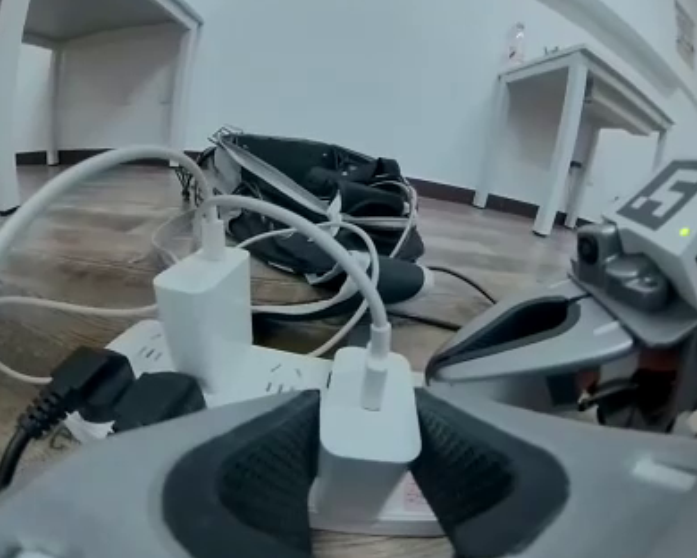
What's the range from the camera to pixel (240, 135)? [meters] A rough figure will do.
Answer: 0.51 meters
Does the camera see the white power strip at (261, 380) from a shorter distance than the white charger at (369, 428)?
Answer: nope
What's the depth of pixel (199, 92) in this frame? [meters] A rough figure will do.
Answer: 1.06 meters
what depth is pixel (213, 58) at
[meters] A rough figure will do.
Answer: 0.99 meters
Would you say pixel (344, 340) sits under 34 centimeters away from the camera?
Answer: yep
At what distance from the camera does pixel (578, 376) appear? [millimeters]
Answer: 97 millimeters
